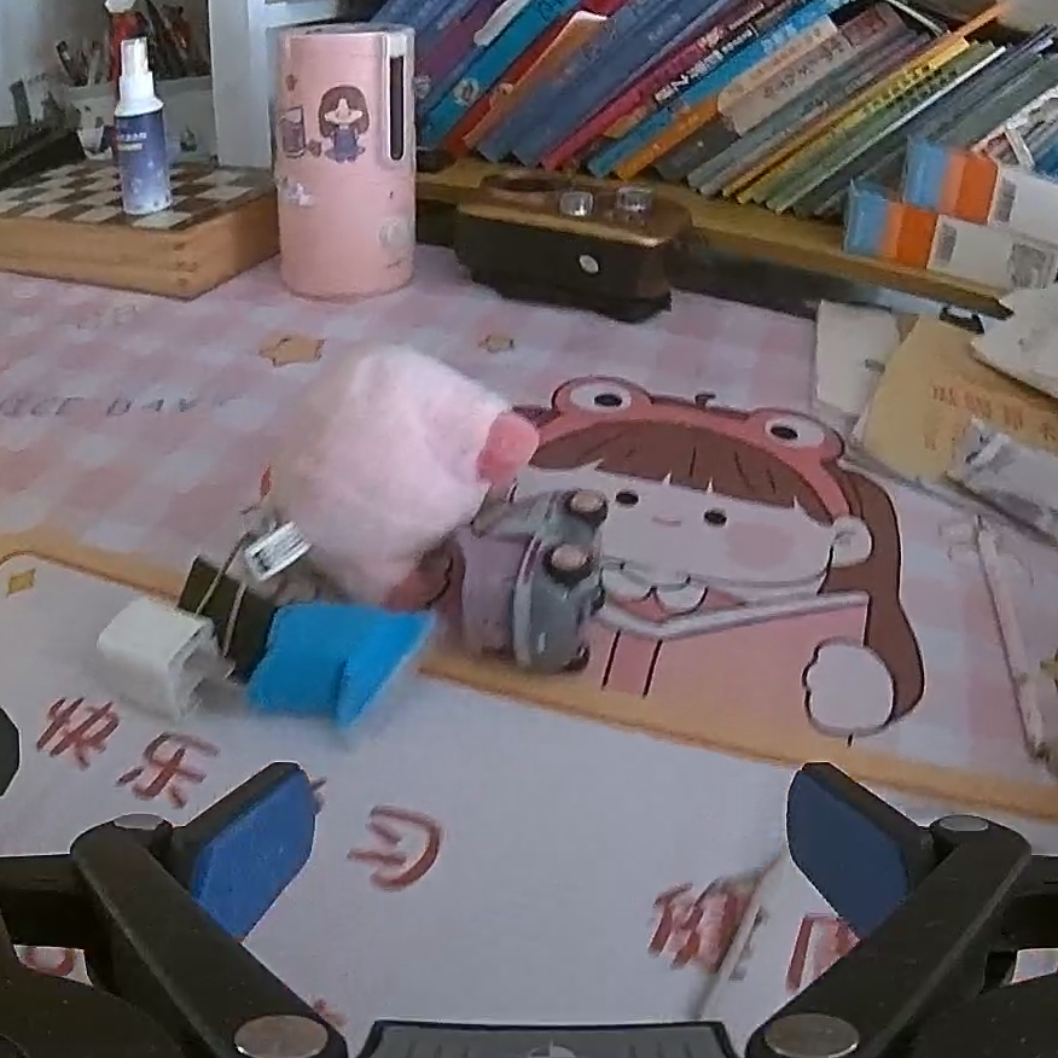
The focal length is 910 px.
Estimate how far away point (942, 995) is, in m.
0.06
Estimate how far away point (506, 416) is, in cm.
27.9
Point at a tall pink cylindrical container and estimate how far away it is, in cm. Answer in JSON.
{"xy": [346, 110], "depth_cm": 45.0}
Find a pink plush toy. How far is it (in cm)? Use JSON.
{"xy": [393, 448], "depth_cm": 27.0}
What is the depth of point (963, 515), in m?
0.38
